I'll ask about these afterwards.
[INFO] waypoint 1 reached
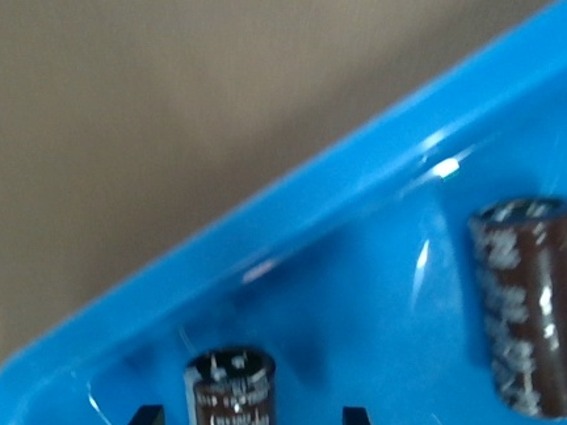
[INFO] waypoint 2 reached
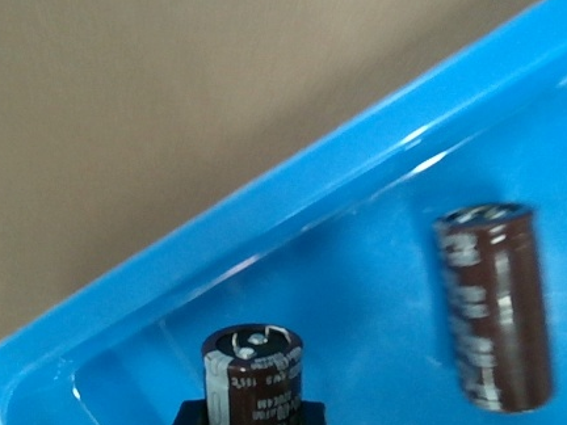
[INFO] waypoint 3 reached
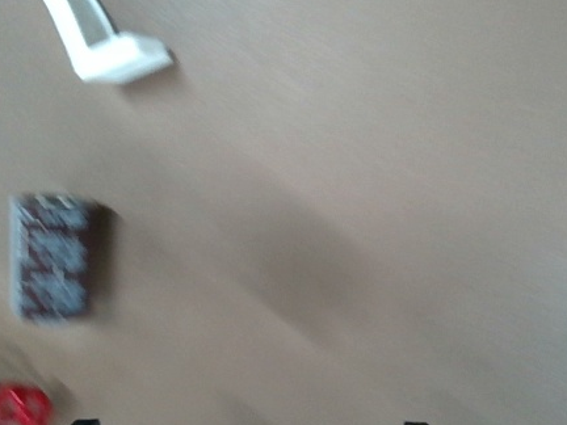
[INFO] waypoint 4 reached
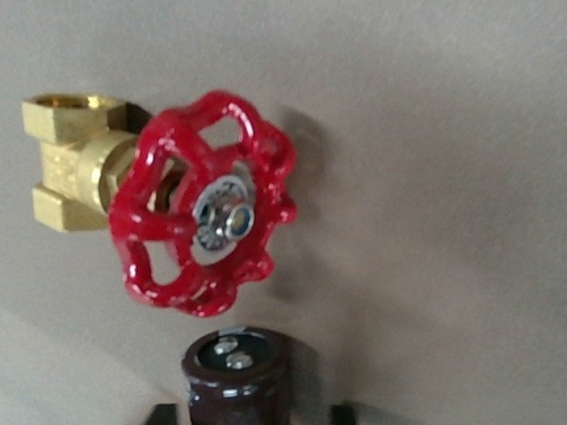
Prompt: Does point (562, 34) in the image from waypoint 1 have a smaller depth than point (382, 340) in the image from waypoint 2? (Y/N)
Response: Y

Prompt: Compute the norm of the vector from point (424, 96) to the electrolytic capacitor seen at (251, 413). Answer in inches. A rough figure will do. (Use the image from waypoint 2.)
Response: 4 in

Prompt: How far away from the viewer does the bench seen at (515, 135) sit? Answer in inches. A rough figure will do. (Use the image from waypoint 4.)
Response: 4 in

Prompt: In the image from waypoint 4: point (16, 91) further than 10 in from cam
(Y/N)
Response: N

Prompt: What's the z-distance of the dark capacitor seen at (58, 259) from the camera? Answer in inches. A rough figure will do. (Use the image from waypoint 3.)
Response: 8 in

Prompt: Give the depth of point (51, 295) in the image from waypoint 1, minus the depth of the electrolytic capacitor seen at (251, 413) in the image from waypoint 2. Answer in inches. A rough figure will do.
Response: 2 in

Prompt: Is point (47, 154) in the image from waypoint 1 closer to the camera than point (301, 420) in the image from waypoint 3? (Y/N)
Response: Y

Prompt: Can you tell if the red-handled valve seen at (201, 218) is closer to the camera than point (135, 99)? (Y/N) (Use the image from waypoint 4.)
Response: Y

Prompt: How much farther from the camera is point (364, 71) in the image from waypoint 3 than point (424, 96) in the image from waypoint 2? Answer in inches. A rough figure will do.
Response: 2 in

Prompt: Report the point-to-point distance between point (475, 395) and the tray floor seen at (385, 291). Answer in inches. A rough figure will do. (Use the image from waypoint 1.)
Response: 2 in

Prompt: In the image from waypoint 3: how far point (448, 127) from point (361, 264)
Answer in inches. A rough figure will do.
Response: 2 in

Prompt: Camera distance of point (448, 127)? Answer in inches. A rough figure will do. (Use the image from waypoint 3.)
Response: 7 in

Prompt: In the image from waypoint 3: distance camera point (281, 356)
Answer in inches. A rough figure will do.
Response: 8 in

